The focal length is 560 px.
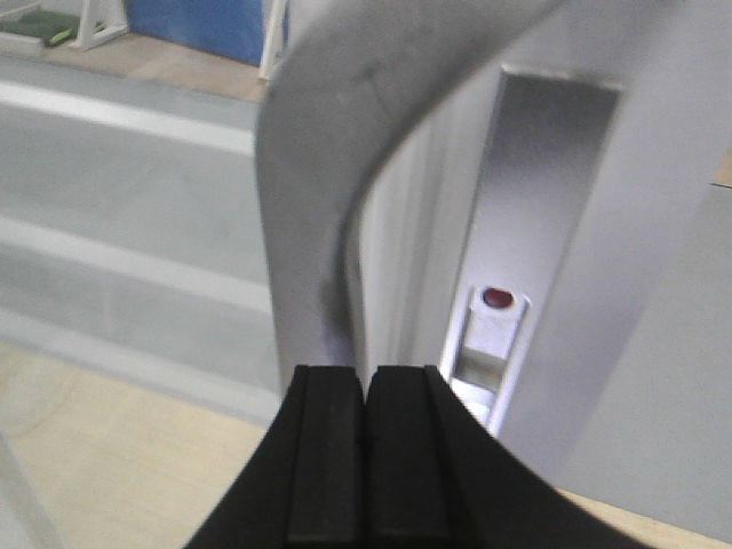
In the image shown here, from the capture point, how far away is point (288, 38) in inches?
4.54

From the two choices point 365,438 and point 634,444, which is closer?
point 365,438

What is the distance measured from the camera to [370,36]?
0.11 m

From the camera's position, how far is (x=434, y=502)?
0.248 ft

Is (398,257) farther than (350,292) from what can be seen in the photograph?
Yes

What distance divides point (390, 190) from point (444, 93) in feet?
0.41

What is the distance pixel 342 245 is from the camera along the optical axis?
131 millimetres

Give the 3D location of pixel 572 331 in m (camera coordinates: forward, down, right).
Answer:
(0.236, 0.032, 0.087)

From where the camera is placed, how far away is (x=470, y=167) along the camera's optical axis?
0.641 feet

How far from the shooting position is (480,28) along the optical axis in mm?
102

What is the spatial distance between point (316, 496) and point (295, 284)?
0.232ft

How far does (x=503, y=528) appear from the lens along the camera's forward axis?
0.07 meters

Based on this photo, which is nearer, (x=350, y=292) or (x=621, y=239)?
(x=350, y=292)

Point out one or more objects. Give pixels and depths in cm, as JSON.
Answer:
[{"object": "handle", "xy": [310, 172], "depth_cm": 12.3}]

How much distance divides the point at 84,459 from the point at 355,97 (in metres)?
1.23

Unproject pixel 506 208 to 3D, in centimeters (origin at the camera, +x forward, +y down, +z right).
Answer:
(19.9, -1.6, 5.1)

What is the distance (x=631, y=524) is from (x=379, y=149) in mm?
1265

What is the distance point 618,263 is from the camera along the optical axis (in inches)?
8.33
